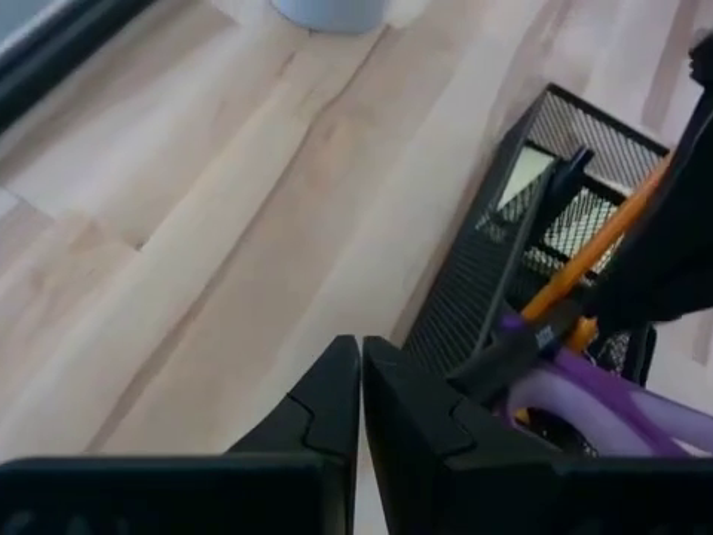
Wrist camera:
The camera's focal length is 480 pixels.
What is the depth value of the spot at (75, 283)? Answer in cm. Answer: 21.9 centimetres
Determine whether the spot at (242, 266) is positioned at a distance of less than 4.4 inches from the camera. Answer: No
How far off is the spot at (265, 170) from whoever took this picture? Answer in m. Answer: 0.269 metres
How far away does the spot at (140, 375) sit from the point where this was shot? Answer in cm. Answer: 21.3 centimetres
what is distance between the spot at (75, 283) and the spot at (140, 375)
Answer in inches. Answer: 2.2 inches
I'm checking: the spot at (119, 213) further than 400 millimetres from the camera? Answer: No
